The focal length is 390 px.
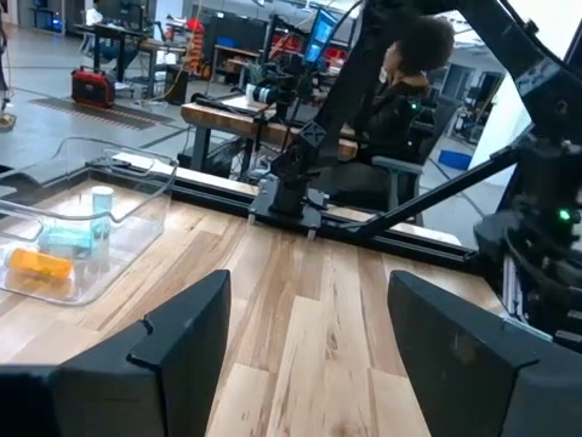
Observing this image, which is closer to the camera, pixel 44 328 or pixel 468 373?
pixel 468 373

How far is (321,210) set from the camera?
742 mm

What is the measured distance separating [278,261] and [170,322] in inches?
20.43

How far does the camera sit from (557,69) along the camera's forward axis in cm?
49.2

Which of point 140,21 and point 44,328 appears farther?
point 140,21

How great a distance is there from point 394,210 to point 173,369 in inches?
26.02

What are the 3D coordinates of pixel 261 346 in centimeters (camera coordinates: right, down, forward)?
(-3.2, 13.5, 41.2)

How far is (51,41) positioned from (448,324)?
6.745 m

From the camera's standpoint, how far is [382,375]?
412mm

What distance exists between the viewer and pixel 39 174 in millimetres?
591

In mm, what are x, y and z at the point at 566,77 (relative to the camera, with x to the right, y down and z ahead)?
(341, -175, 491)

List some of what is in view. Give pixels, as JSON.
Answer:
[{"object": "person", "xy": [412, 73]}]

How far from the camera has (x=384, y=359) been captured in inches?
17.17

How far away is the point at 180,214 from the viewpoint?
669 millimetres

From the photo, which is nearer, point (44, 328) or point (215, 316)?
point (215, 316)

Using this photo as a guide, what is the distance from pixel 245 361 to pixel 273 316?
85 mm

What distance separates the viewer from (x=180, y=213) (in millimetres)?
675

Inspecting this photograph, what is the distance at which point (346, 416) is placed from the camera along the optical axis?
351 millimetres
